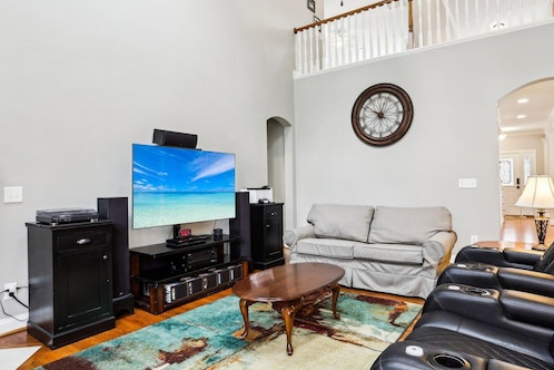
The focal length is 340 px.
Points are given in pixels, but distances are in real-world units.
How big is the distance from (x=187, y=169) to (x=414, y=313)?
8.75 feet

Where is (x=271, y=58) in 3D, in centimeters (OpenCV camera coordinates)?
(-8, -205, 556)

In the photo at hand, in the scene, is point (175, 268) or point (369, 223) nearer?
point (175, 268)

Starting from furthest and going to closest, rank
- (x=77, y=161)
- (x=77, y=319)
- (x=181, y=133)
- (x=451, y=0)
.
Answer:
(x=451, y=0), (x=181, y=133), (x=77, y=161), (x=77, y=319)

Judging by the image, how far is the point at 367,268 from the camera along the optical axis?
12.2 feet

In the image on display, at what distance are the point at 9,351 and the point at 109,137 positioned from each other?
6.33 feet

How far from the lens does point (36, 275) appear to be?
2657mm

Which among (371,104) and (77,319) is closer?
(77,319)

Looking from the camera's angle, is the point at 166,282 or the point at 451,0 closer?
the point at 166,282

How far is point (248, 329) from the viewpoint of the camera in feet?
8.33

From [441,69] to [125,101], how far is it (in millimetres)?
3991

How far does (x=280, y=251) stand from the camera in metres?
4.83

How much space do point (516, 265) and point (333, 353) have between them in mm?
1660

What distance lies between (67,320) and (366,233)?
3.21 metres

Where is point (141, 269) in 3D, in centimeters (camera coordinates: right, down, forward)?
(-136, 85, 341)

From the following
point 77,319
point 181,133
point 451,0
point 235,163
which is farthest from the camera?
point 451,0

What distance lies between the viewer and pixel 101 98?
3.31 m

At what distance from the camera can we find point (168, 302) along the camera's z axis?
10.4ft

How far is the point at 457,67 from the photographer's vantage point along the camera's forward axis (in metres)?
4.51

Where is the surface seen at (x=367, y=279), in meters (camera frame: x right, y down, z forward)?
(0.98, 1.02, 3.71)

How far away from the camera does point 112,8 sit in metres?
3.43

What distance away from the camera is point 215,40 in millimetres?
4576

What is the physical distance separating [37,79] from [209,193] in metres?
1.96
